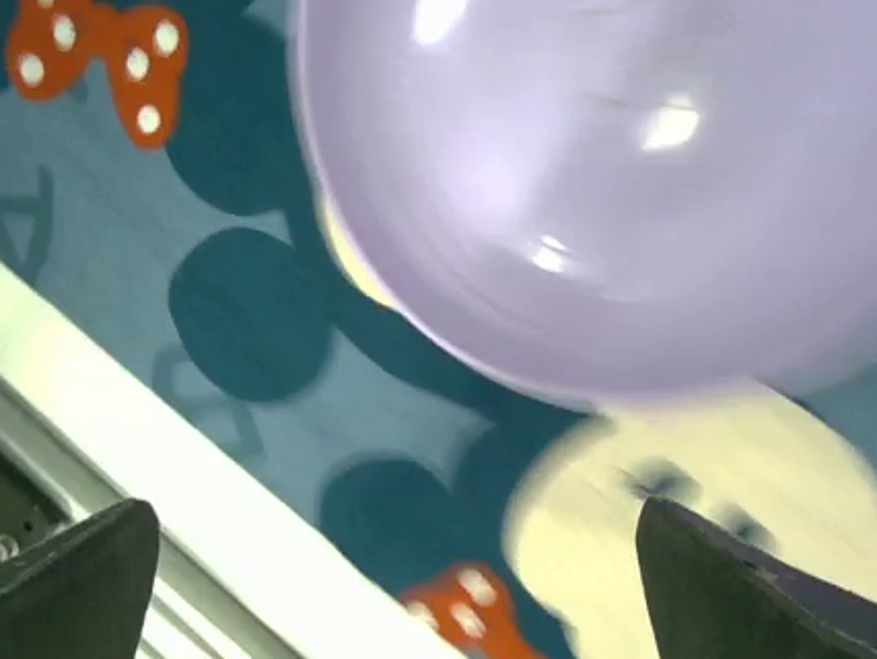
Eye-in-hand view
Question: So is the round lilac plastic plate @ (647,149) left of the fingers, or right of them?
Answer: Right

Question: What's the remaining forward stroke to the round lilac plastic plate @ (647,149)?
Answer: Approximately 13.4 centimeters

